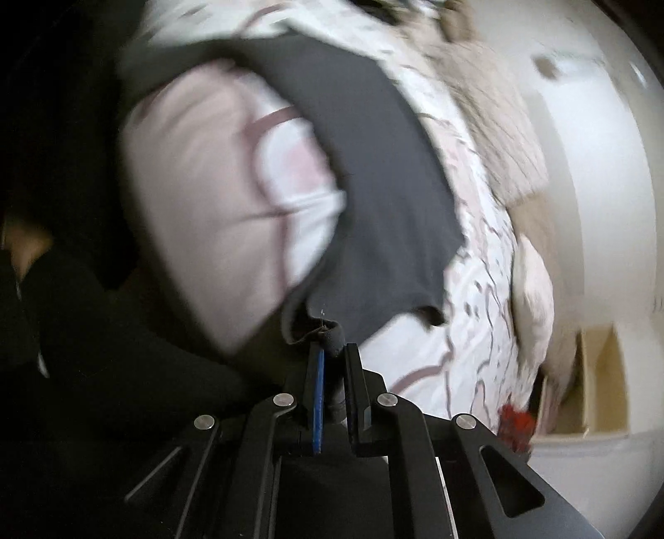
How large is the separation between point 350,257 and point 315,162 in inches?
2.93

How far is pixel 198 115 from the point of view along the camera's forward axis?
0.116 meters

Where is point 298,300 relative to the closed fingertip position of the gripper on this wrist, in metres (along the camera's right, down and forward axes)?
(-0.023, -0.026, 0.020)

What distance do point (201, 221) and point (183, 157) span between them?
41 millimetres

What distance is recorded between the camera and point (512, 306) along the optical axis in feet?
2.177

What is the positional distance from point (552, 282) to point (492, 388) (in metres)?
0.912

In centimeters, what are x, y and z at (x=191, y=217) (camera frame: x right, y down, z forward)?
(-8.0, -3.7, 12.3)

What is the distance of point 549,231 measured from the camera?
87.3 centimetres

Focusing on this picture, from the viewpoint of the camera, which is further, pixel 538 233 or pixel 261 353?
pixel 538 233

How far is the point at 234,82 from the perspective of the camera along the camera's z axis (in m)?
0.126

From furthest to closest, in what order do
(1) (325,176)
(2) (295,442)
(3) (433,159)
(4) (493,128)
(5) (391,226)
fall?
(4) (493,128) → (3) (433,159) → (5) (391,226) → (1) (325,176) → (2) (295,442)

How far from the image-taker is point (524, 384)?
0.794 meters

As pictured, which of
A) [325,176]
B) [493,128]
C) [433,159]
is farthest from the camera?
[493,128]

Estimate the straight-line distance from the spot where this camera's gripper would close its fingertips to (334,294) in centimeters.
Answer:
4.9

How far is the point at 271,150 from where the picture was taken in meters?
0.147

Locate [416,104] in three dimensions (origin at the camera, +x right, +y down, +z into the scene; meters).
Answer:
(0.149, -0.328, 0.368)

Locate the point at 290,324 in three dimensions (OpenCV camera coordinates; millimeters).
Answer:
(-25, 23, 142)

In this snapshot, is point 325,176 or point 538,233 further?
point 538,233

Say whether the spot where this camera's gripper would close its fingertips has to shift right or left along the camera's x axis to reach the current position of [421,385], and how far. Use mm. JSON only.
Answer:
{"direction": "right", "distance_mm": 83}

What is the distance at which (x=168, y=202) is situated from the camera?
0.384 ft

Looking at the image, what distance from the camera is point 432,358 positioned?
0.246m

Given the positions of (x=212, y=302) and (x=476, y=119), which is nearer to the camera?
(x=212, y=302)

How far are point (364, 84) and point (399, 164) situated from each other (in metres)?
0.117

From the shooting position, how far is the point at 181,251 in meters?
0.125

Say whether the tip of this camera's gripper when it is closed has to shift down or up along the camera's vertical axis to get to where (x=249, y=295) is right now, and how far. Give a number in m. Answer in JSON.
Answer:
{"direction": "up", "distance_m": 0.029}

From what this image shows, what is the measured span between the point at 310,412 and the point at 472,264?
0.415m

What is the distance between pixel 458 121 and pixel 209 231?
2.539ft
